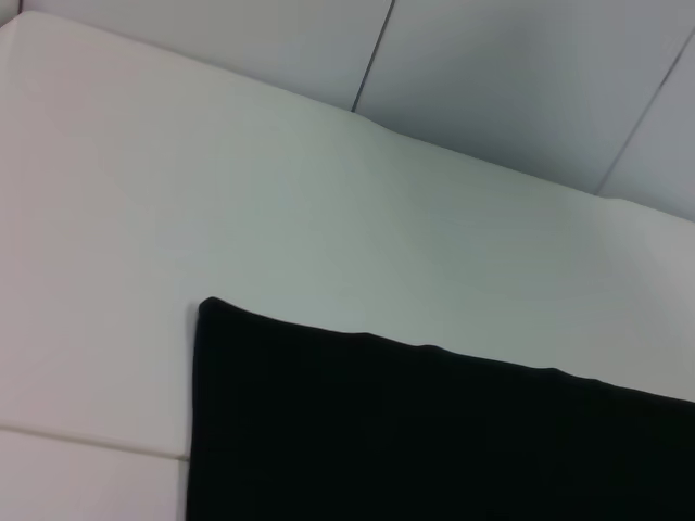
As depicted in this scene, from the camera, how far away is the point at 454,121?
813 millimetres

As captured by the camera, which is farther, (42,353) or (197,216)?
(197,216)

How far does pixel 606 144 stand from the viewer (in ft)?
2.752

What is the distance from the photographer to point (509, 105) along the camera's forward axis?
2.642 feet

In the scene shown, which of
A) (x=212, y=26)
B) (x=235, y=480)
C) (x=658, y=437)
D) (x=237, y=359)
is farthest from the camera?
(x=212, y=26)

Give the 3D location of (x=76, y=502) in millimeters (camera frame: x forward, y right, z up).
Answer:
(262, -103, -94)

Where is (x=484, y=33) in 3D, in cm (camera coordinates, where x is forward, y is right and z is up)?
(75.7, 16.4, 26.3)

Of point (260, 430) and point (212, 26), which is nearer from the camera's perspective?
point (260, 430)

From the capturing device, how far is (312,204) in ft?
1.811

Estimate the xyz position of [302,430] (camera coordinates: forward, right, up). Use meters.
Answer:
(0.333, -0.019, -0.084)

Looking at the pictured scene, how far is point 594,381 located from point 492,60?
441 mm

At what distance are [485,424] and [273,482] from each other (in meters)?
0.145

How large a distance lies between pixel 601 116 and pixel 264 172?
0.468m

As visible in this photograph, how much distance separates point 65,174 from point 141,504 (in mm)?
267

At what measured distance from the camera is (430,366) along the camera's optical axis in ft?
1.369

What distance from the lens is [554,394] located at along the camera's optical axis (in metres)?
0.441

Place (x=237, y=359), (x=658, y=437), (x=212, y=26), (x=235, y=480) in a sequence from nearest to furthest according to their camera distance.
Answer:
(x=235, y=480) → (x=237, y=359) → (x=658, y=437) → (x=212, y=26)

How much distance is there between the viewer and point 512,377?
440 millimetres

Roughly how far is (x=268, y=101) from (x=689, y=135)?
1.726ft

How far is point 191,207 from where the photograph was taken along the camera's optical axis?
0.478 m

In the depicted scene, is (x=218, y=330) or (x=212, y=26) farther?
(x=212, y=26)

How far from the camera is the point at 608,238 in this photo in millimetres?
744

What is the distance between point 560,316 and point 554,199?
29.0 cm
